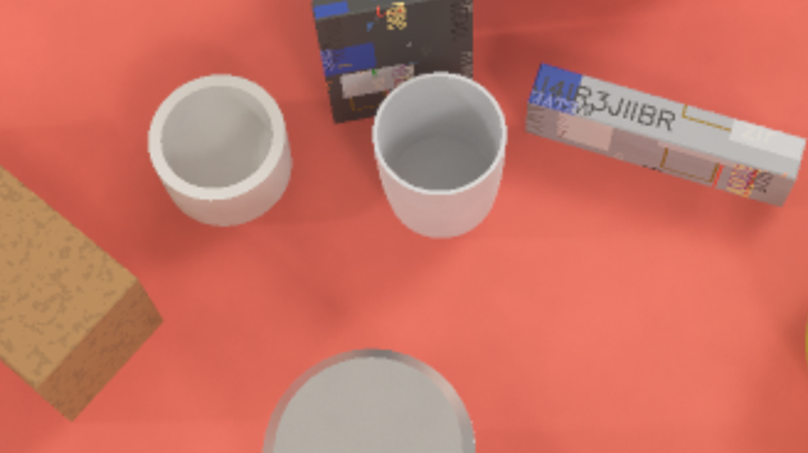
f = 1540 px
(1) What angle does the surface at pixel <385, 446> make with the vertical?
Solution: 90 degrees
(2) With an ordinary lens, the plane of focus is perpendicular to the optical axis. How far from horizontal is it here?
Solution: 20 degrees
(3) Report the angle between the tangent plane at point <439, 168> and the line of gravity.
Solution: 90 degrees
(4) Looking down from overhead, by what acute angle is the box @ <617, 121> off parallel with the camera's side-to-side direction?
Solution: 19 degrees
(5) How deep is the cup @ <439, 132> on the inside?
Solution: 5 centimetres
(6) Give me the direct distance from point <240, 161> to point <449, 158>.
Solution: 9 centimetres
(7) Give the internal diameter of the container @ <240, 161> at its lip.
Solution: 4 centimetres
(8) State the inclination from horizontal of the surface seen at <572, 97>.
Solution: 1 degree
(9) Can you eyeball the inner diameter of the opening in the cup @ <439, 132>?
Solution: 5 centimetres
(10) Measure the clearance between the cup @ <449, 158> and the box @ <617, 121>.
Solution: 2 centimetres
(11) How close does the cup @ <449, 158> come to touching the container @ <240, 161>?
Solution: 4 centimetres
